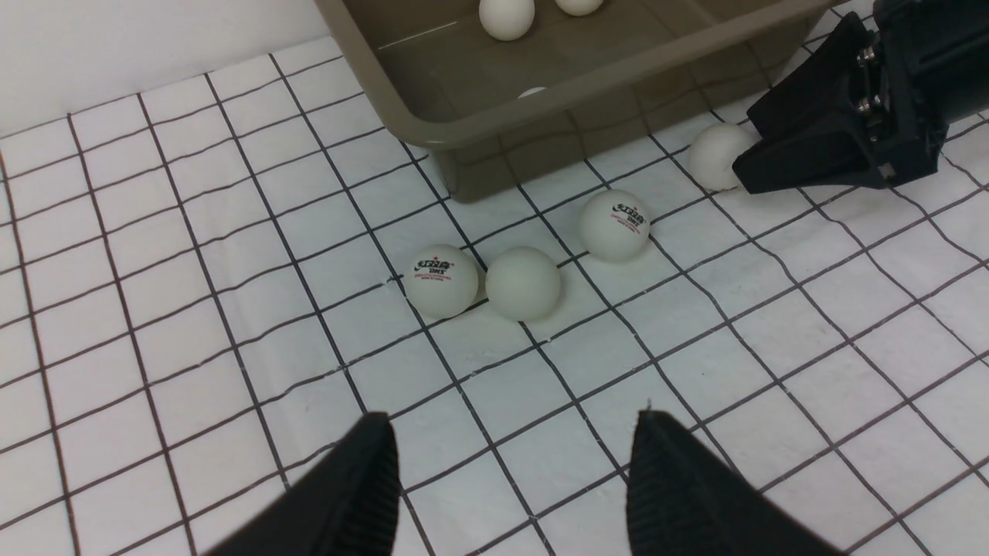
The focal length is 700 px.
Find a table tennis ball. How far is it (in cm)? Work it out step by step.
Pixel: (523, 283)
Edges: (485, 284), (561, 284)
Span in the image = 561 - 485 = 76 px
Physical span ≈ 3.9 cm
Distance from the camera = focal length * physical span / span in the image = 700 * 3.9 / 76 = 35.9 cm
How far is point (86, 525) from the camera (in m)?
0.324
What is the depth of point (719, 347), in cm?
36.5
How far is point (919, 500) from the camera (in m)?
0.319
